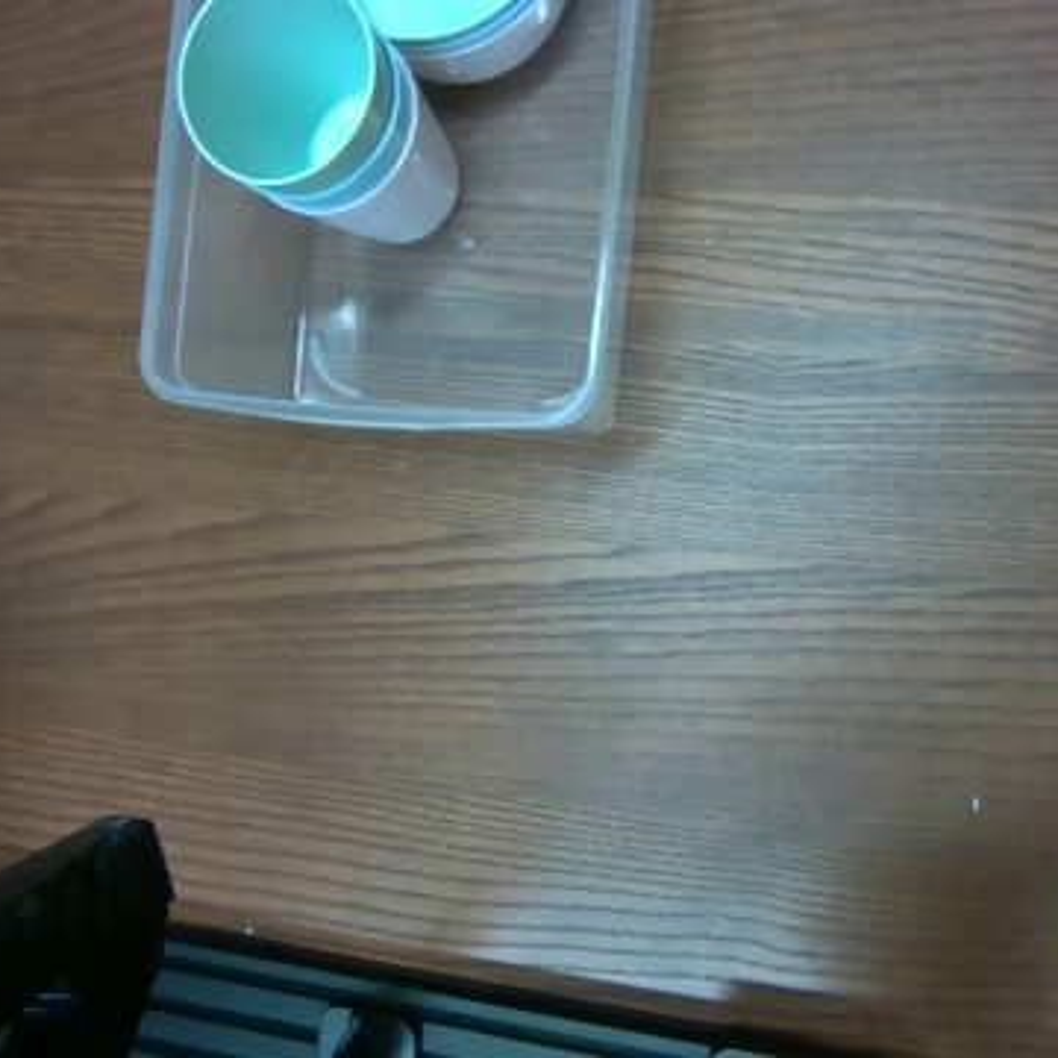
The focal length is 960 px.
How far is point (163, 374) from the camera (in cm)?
37.1
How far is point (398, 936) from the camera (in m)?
0.44
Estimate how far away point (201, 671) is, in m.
0.47
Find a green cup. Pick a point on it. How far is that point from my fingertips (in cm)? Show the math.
Where the fingertips would meet: pixel (600, 875), depth ≈ 9.5 cm
Green cup: pixel (280, 77), depth ≈ 36.9 cm
Forward = object depth − fingertip depth = 36.9 − 9.5 = 27.4 cm
Right of the fingertips ≈ -12.5 cm
Down from the fingertips ≈ -20.9 cm
Total distance = √(forward² + right² + down²) = √(27.4² + (-12.5)² + (-20.9)²) = 36.7 cm
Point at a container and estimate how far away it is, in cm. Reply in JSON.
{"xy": [327, 327], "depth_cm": 46.3}
